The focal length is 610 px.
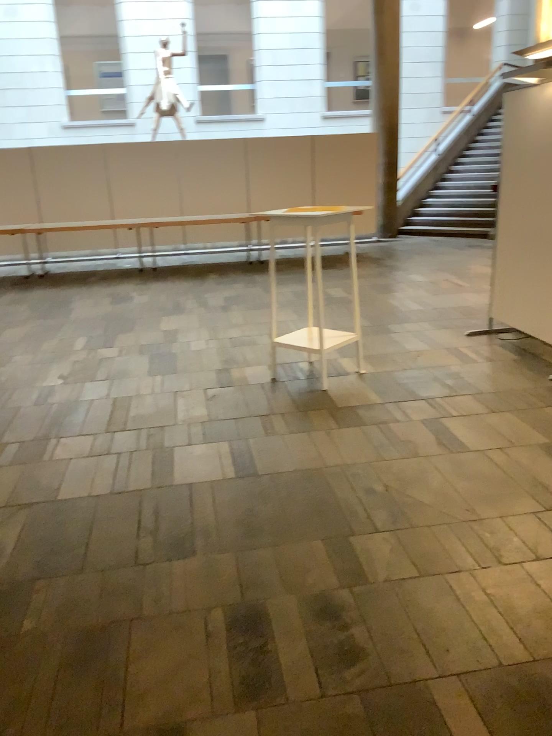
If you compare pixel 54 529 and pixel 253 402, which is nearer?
pixel 54 529

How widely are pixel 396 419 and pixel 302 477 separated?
89 cm

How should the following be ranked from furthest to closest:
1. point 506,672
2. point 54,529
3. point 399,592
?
1. point 54,529
2. point 399,592
3. point 506,672

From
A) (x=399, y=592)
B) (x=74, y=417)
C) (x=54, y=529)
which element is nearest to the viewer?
(x=399, y=592)

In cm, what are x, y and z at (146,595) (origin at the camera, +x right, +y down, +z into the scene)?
(-48, 84, 225)

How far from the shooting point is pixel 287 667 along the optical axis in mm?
1901

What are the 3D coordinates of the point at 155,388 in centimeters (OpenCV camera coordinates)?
(-87, 16, 439)

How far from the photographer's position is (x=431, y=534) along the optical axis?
252 centimetres

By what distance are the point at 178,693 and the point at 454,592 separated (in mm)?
1010

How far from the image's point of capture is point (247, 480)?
303cm

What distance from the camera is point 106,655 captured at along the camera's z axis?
6.50 ft

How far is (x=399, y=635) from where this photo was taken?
201cm

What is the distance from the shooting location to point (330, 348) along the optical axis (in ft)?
16.3

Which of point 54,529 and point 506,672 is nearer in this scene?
point 506,672

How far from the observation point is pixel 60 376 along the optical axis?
15.4ft

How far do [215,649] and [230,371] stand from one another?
2826 mm

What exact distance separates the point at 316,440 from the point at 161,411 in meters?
1.12

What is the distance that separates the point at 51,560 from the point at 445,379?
282 cm

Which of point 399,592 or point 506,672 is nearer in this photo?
point 506,672

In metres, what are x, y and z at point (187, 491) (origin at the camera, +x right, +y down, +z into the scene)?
(-0.43, 0.61, 2.95)

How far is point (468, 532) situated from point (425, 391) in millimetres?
1637

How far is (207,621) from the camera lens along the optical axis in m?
2.11

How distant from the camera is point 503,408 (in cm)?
374
